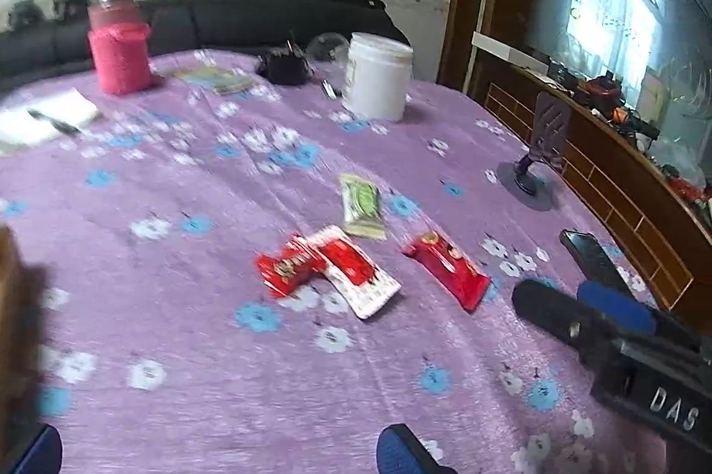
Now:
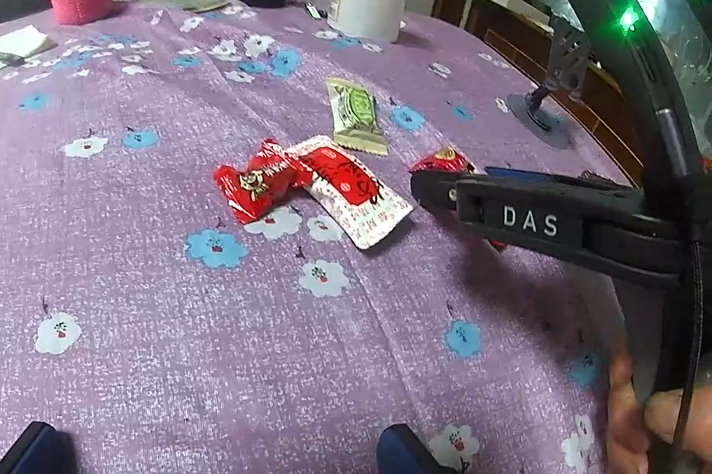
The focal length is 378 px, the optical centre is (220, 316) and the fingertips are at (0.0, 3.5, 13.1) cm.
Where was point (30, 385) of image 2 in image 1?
[127, 410]
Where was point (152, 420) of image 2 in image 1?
[219, 433]
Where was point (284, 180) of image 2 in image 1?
[306, 267]
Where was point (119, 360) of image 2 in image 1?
[194, 394]
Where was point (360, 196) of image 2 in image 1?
[361, 278]
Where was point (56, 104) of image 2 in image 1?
[119, 184]
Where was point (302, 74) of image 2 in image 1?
[320, 167]
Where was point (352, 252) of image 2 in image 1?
[354, 321]
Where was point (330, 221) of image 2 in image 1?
[339, 297]
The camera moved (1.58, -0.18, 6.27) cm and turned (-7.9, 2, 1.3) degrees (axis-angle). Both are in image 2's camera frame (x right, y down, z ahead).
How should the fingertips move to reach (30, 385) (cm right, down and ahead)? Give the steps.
Same point in image 1: (127, 410)
Lens distortion: too large to triangulate
Estimated depth ≈ 11.9 cm
Right of the camera ≈ -6.7 cm
Down from the camera ≈ 2.4 cm
From the fingertips = (right, down, depth) - fingertips = (-6.7, 2.4, 11.9) - (0.0, 3.5, 13.1) = (-6.7, -1.1, -1.2) cm
Between the fingers? no
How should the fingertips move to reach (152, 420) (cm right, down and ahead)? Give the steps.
Same point in image 1: (219, 433)
Lens distortion: small
With the camera's turn undone = (219, 433) rotated by (7.9, -2, -1.3) degrees = (208, 378)
Disparity in x = 208 - 152 = 56 px
Pixels from centre = 208 - 220 = -12 px
Depth = (focal length · move right - pixels from centre · move ahead) / disparity = (378 · 1.58 - (-12) · 6.27) / 56 = (597.24 - (-75.24)) / 56 = 672.48 / 56 = 12.0 cm
Right of the camera = (x - centre x) · depth / focal length = (152 - 220) · 12.0 / 378 = -2.2 cm
Down from the camera = (y - centre y) · depth / focal length = (420 - 316) · 12.0 / 378 = 3.3 cm
From the fingertips = (right, down, depth) - fingertips = (-2.2, 3.3, 12.0) - (0.0, 3.5, 13.1) = (-2.2, -0.2, -1.1) cm
Between the fingers? maybe
